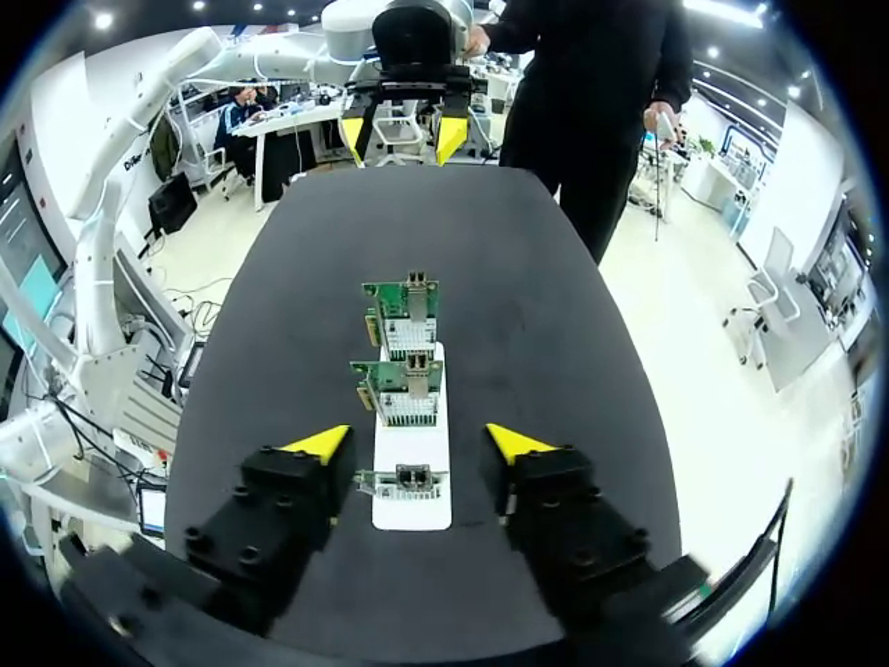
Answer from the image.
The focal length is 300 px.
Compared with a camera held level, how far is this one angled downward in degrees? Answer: 55°
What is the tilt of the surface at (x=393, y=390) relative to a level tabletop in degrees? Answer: 82°
